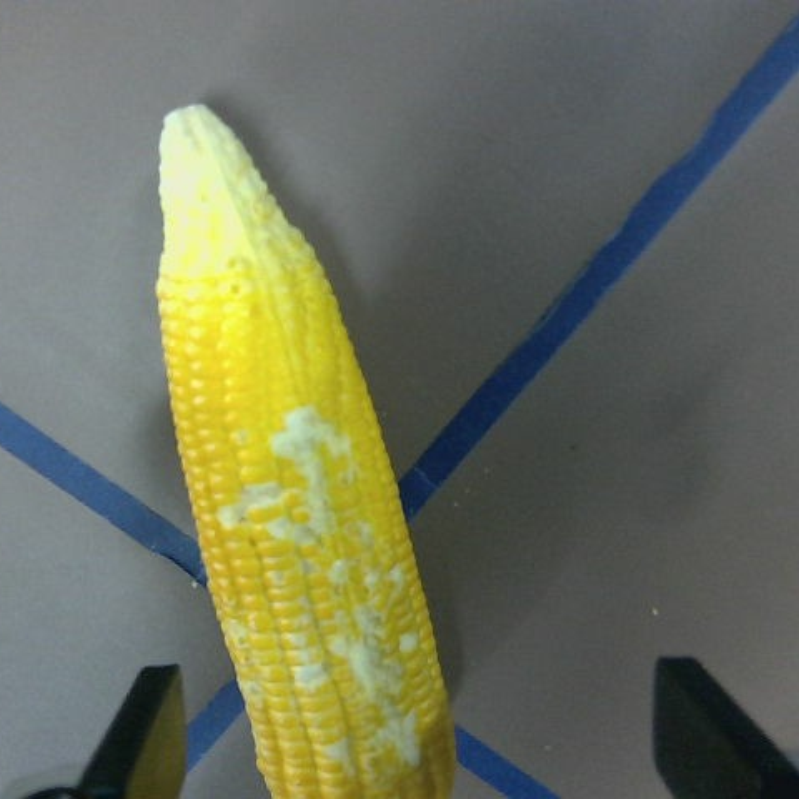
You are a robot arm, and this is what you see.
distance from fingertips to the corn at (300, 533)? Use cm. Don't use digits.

Four centimetres

